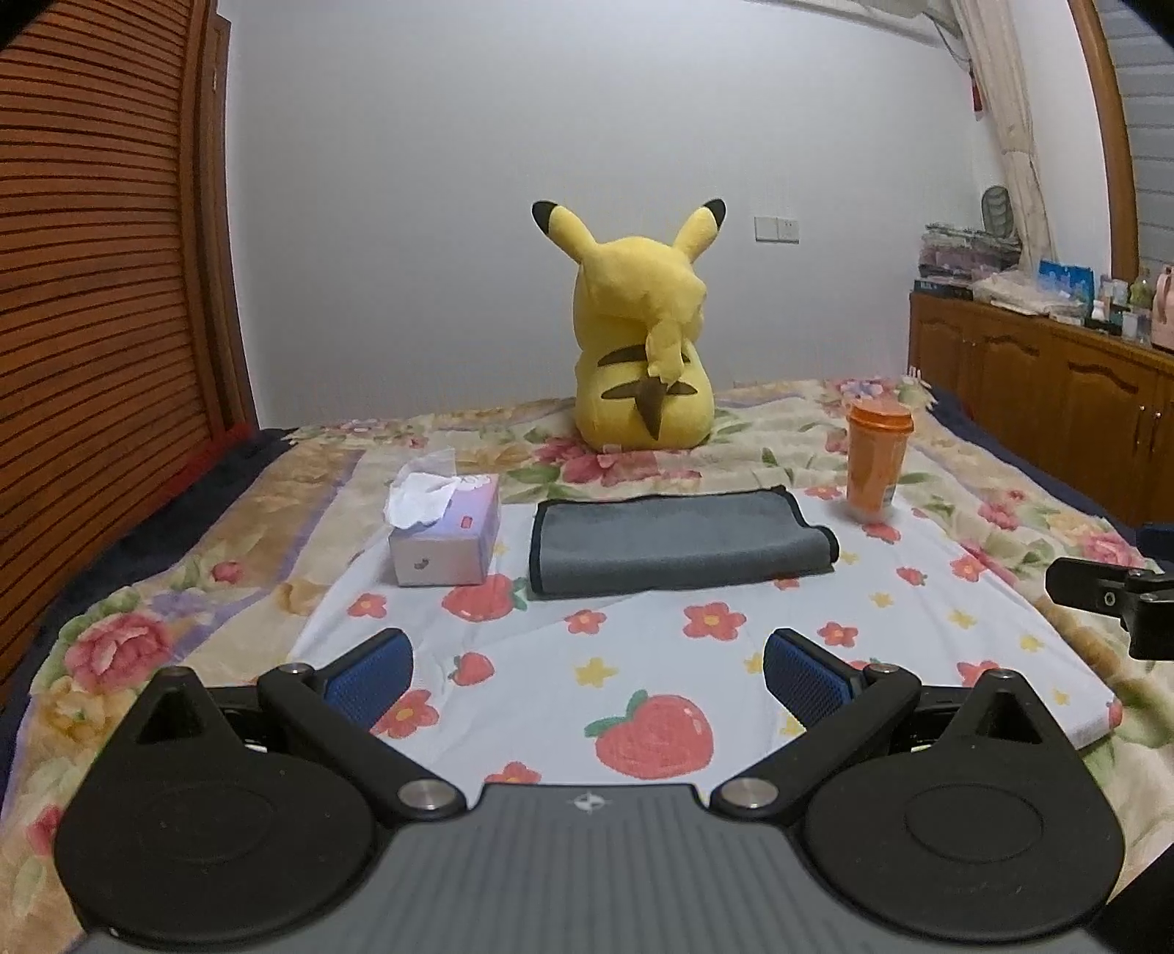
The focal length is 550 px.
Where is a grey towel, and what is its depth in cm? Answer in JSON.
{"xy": [637, 544], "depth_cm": 53.5}
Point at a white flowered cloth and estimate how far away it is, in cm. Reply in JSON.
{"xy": [642, 687], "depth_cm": 37.7}
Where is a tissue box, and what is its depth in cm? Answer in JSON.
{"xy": [450, 551], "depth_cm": 49.8}
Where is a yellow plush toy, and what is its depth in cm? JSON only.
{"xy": [646, 395], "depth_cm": 81.6}
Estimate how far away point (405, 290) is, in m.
1.667
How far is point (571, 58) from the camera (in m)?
1.372
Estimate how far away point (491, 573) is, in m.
0.533
